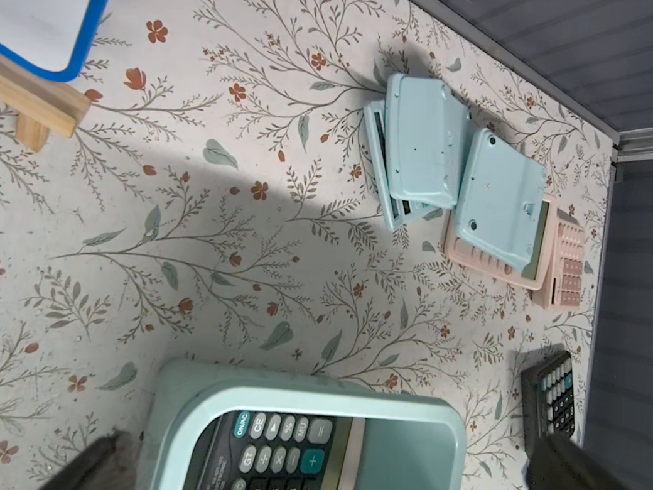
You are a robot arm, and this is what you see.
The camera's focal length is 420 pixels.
**Question:** Up or down from the gripper's aim in the wrist cam: how far to the black calculator at (252,483) (millimeters)? Roughly is fine.
**Answer:** down 203 millimetres

**Question:** Estimate how much forward motion is left before the fingertips draw level with the black calculator at (252,483). Report lengths in millimeters. Roughly is fine.
**Answer:** approximately 124 millimetres

**Question:** Am I to the right of the black calculator at (252,483), meaning I should slide left? Yes or no?
**Answer:** yes

